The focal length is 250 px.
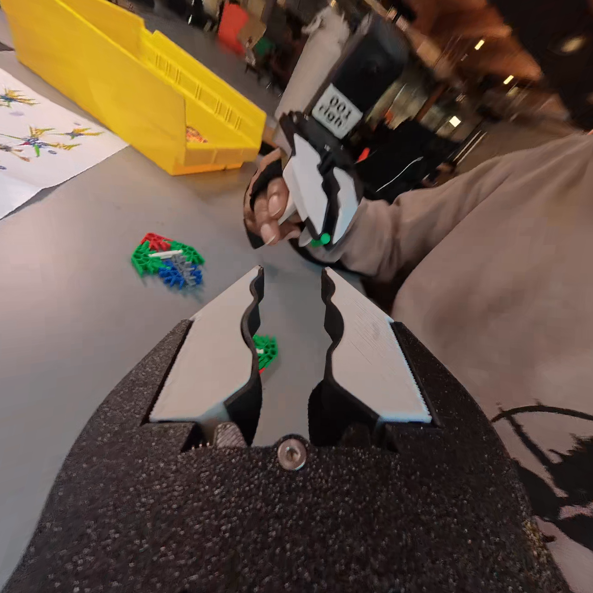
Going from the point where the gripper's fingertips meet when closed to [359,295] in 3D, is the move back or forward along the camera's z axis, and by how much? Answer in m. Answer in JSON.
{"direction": "back", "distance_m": 0.042}

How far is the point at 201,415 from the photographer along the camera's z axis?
63mm

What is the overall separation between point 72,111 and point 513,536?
1.738 feet

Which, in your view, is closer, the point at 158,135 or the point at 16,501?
the point at 16,501

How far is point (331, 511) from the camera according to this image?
44 mm

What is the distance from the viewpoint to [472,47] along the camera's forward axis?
468.9 centimetres

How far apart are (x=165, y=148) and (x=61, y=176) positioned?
0.13m

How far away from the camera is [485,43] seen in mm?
4501

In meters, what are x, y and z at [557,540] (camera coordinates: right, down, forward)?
(0.176, 0.165, 0.168)

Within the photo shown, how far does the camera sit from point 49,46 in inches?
12.30

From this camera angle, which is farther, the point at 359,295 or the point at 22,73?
the point at 22,73

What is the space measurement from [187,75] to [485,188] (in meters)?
0.53

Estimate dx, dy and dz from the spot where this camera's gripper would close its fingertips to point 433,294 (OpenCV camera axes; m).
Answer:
(0.172, 0.012, 0.161)

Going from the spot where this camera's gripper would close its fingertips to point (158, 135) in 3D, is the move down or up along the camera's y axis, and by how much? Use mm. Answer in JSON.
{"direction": "up", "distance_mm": 194}

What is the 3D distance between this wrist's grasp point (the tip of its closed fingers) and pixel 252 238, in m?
0.15

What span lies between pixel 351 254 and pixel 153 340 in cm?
31.5

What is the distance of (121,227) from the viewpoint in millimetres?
245

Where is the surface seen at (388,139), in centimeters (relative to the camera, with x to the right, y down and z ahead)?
(50.3, -85.8, 136.2)

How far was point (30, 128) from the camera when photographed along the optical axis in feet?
0.89

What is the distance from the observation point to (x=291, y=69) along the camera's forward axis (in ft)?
11.85

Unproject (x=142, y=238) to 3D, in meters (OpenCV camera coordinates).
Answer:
(-0.154, -0.058, 0.249)

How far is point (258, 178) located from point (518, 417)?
0.30 metres

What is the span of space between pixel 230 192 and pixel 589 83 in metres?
5.61

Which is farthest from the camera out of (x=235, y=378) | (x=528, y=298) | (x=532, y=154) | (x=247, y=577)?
(x=532, y=154)

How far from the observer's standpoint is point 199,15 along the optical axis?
8.870 feet

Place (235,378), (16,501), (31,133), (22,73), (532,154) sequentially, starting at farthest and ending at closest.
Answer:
(22,73)
(532,154)
(31,133)
(16,501)
(235,378)

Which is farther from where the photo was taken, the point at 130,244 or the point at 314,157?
the point at 130,244
